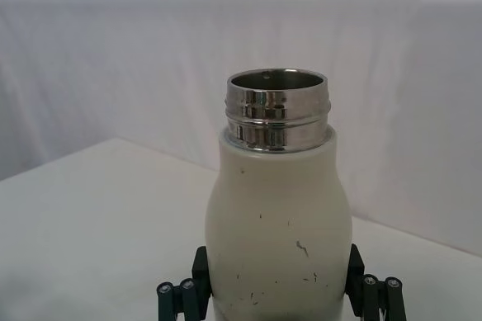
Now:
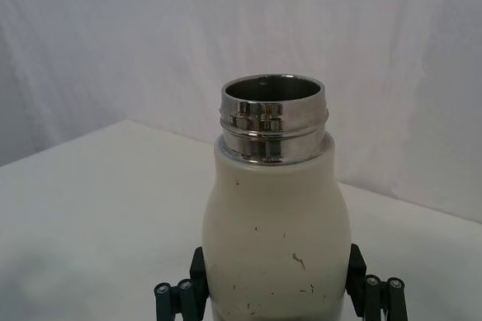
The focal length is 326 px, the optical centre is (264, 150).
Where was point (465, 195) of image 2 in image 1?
[441, 218]
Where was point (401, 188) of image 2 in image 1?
[382, 210]
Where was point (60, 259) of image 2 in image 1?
[47, 282]
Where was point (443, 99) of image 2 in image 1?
[419, 128]
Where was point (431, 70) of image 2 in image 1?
[407, 101]
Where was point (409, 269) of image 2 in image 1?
hidden
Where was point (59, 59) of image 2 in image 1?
[49, 76]
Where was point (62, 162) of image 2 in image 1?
[50, 180]
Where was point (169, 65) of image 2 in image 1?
[160, 86]
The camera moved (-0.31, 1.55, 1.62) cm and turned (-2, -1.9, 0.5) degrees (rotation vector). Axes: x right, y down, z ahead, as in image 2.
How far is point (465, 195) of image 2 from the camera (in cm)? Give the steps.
Same point in image 1: (441, 218)
Lens distortion: small
With the camera's turn undone = (441, 218) rotated by (2, 1.9, -0.5) degrees = (455, 206)
Shift in y = 206 - 195 = 11 px
Pixels from centre = 206 - 150 = 56 px
Depth = (focal length × move down - pixels from centre × move ahead) / shift = (326 × 1.55 - 56 × 1.62) / 11 = (505.3 - 90.72) / 11 = 414.58 / 11 = 37.7 cm
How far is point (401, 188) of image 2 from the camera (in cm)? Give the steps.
Same point in image 1: (382, 210)
Lens distortion: small
With the camera's turn undone = (382, 210) rotated by (2, 1.9, -0.5) degrees = (394, 198)
Shift in y = 198 - 188 = 10 px
Pixels from centre = 198 - 150 = 48 px
Depth = (focal length × move down - pixels from centre × move ahead) / shift = (326 × 1.55 - 48 × 1.62) / 10 = (505.3 - 77.76) / 10 = 427.54 / 10 = 42.8 cm
